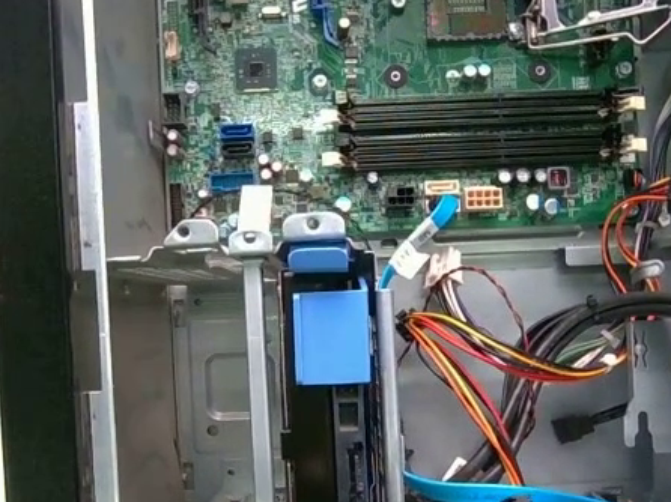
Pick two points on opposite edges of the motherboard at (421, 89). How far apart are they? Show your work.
Real size ≈ 24.4 cm
Edge pixels: (164, 89), (631, 89)
Size in pixels = 631 - 164 = 467 px
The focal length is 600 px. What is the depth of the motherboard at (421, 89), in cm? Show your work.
Depth = focal length × real size / size in pixels = 600 × 24.4 / 467 = 31.3 cm
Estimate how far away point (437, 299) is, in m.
0.32
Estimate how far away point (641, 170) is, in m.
0.31
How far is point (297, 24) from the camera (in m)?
0.31
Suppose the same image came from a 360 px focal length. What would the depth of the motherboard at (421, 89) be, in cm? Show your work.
Depth = focal length × real size / size in pixels = 360 × 24.4 / 467 = 18.8 cm
